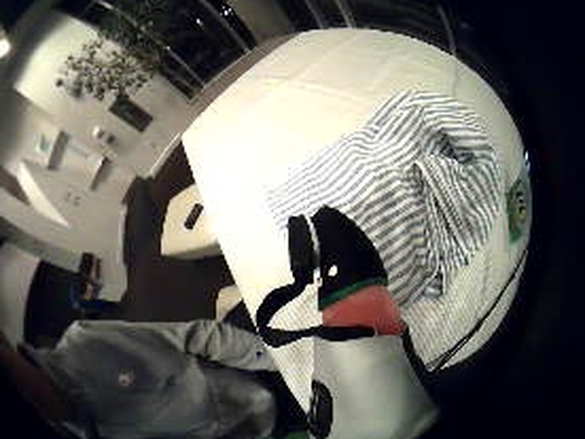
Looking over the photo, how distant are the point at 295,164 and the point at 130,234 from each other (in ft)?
9.06

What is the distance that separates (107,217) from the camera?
5.193 ft

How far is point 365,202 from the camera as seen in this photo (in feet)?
0.61

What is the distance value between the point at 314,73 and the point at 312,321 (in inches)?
22.62

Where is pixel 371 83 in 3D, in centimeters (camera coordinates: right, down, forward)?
(20.1, -29.3, 28.6)

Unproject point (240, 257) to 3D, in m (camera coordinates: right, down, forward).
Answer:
(-0.086, 0.067, 0.267)

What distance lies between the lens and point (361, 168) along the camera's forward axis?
0.19 meters

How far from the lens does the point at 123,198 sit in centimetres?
204.4

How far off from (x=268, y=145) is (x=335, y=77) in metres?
0.27

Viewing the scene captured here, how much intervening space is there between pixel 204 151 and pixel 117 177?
121.37 inches

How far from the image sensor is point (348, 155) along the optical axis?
0.21 meters

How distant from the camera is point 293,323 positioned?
0.20m

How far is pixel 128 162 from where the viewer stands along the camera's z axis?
65.93 inches

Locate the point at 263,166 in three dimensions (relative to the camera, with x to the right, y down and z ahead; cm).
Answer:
(-5.5, -10.8, 32.0)

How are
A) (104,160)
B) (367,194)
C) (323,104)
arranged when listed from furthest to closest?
(104,160), (323,104), (367,194)

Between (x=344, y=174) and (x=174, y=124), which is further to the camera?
(x=174, y=124)

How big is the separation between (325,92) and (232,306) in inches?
28.37

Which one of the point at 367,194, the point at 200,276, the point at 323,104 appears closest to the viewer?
the point at 367,194

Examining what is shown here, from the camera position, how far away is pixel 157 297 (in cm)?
107.4

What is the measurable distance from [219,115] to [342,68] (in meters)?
0.45

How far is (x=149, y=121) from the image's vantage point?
1.55 m

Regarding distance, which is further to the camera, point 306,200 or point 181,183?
point 181,183

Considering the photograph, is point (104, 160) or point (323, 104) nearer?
point (323, 104)
